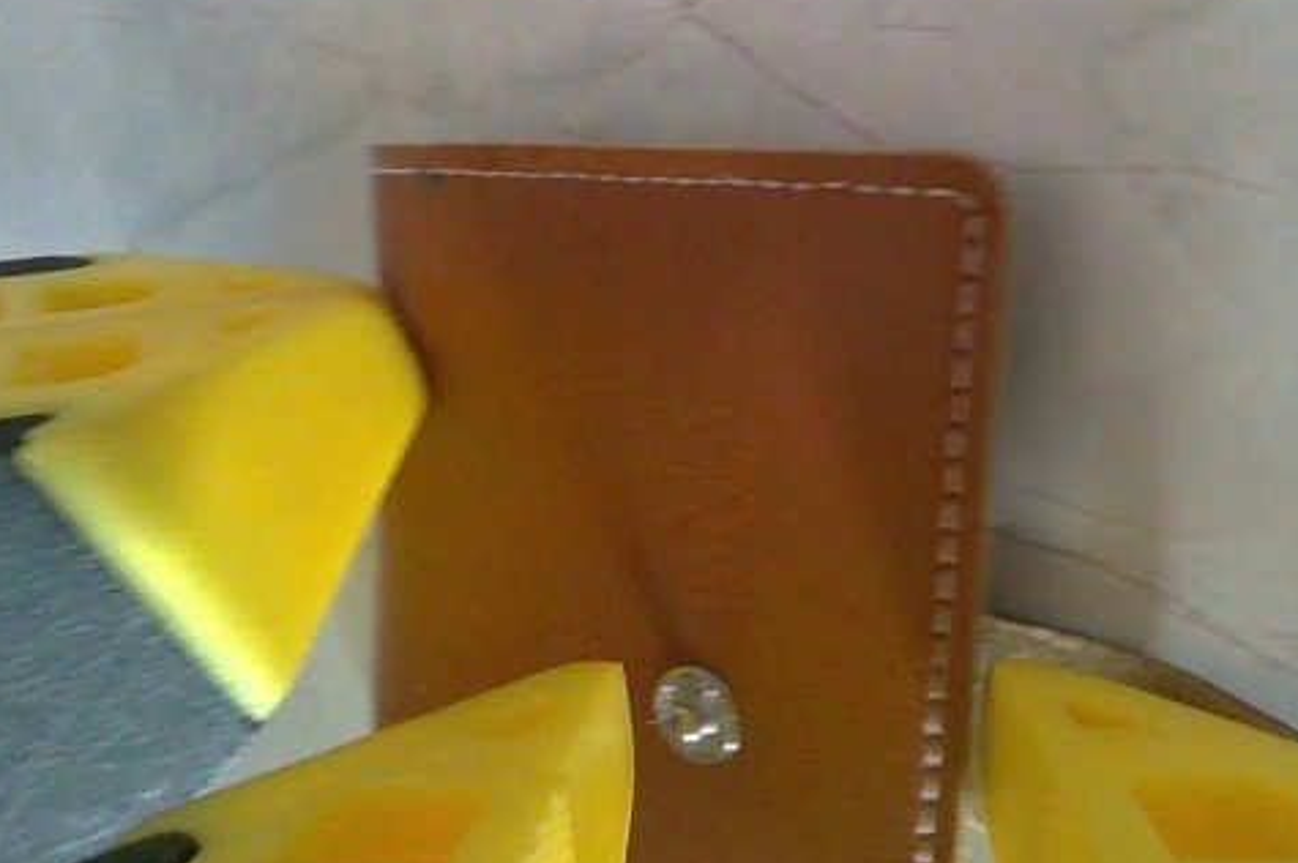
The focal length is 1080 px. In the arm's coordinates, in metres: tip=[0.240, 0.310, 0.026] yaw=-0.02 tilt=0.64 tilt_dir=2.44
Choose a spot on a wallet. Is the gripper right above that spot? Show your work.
Wallet: at (689, 419)
Spot straight below the gripper: (828, 696)
Offset right in the image ≈ -0.013 m
Offset up in the image ≈ 0.025 m
Image right, in the arm's axes = (cos(yaw), sin(yaw)) = (cos(-0.02), sin(-0.02)) = (1.000, -0.020)
Image up, in the arm's axes = (-sin(yaw), cos(yaw)) = (0.020, 1.000)
Move = offset right × image right + offset up × image up = -0.013 × (1.000, -0.020) + 0.025 × (0.020, 1.000) = (-0.012, 0.025) m
Target = tip + move = (0.240, 0.310) + (-0.012, 0.025) = (0.228, 0.335) m
Distance to move = √((-0.012)² + 0.025²) = 0.028 m
Lined up (within 0.02 m)? 0.028 ≥ 0.02, so no
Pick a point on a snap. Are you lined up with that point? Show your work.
Snap: at (698, 714)
Spot straight below the gripper: (828, 696)
Offset right in the image ≈ -0.014 m
Offset up in the image ≈ -0.004 m
Image right, in the arm's axes = (cos(yaw), sin(yaw)) = (cos(-0.02), sin(-0.02)) = (1.000, -0.020)
Image up, in the arm's axes = (-sin(yaw), cos(yaw)) = (0.020, 1.000)
Move = offset right × image right + offset up × image up = -0.014 × (1.000, -0.020) + (-0.004) × (0.020, 1.000) = (-0.014, -0.004) m
Target = tip + move = (0.240, 0.310) + (-0.014, -0.004) = (0.226, 0.306) m
Distance to move = √((-0.014)² + (-0.004)²) = 0.015 m
Lined up (within 0.02 m)? 0.015 < 0.02, so yes
